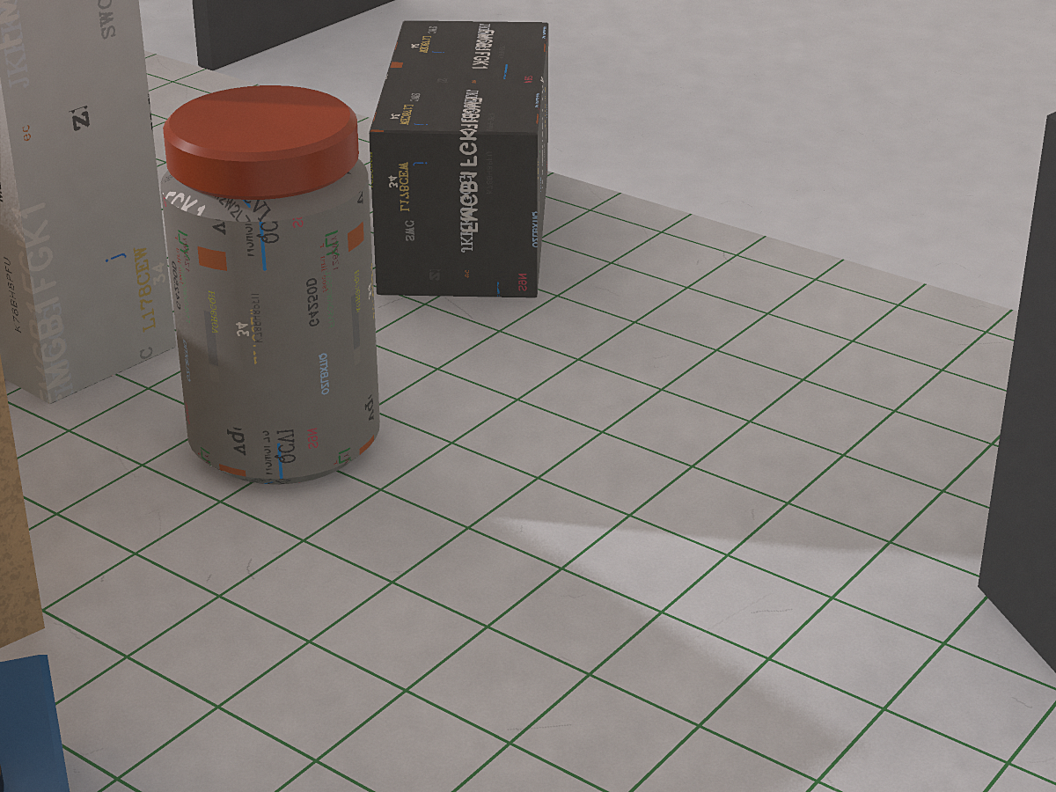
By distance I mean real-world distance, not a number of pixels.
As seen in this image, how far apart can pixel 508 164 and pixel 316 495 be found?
15.9 cm

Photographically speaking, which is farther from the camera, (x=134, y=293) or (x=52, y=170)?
(x=134, y=293)

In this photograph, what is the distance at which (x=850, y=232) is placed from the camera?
2594 millimetres

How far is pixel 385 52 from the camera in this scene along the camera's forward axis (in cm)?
323.1

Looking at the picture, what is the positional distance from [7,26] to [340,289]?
0.436ft

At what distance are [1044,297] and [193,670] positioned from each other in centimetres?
25.1

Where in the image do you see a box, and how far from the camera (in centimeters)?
(461,160), 68.4 centimeters

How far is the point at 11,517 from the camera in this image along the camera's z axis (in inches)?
20.12

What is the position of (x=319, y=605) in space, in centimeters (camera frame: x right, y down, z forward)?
(-6.1, 6.1, 54.3)

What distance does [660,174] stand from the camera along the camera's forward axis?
2.770 m

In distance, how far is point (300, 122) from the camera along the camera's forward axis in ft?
1.836

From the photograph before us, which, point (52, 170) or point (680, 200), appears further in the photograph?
point (680, 200)

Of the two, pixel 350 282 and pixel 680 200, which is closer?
pixel 350 282

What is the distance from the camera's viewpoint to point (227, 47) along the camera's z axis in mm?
3158

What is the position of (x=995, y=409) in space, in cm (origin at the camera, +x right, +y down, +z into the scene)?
(16.0, 0.5, 63.9)

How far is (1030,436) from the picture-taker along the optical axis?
0.506 metres

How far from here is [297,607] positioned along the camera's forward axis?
1.778 ft

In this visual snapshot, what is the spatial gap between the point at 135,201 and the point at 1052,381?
317mm
